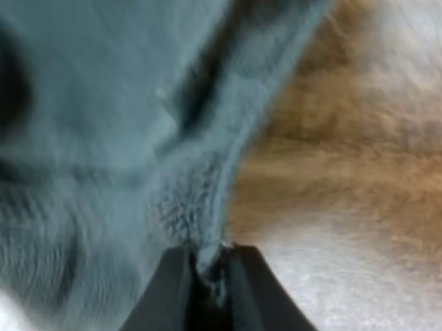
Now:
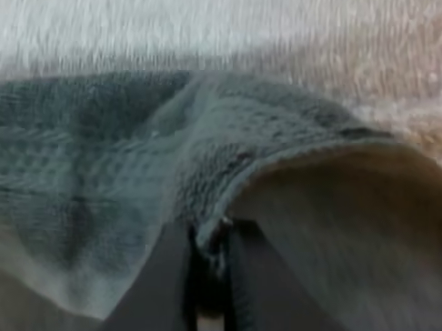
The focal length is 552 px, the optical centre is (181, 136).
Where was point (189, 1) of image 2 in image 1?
out of view
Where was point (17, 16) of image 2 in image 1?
out of view
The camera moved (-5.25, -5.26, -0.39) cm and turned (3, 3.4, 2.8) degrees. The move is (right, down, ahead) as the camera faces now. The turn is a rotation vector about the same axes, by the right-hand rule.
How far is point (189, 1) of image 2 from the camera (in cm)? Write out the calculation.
Same point in image 1: out of view, so can't triangulate
Depth by eye ≈ 26.8 cm
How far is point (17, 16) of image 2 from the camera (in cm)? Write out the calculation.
Same point in image 1: out of view, so can't triangulate
Depth by eye ≈ 30.6 cm
